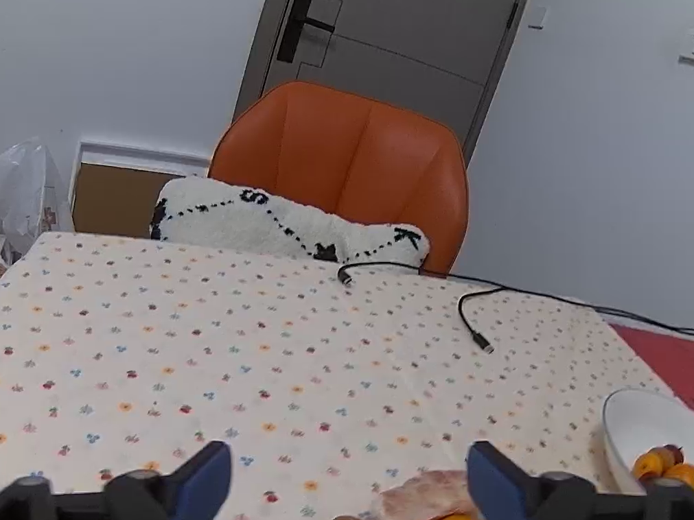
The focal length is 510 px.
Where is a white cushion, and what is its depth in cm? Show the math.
Pixel: (275, 220)
Opposite edges: (157, 205), (429, 243)
Size in pixels = √((429 − 157)² + (243 − 205)²) = 275 px
True size ≈ 47.3 cm
Depth = focal length × true size / size in pixels = 510 × 47.3 / 275 = 87.7 cm
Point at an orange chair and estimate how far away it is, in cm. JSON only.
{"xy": [350, 158], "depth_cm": 93.8}
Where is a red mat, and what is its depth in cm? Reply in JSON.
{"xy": [679, 362], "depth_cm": 65.3}
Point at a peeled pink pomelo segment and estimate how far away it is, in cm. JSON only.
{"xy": [425, 499], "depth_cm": 26.0}
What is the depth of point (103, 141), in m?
1.43
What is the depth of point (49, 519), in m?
0.07
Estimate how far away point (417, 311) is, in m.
0.52
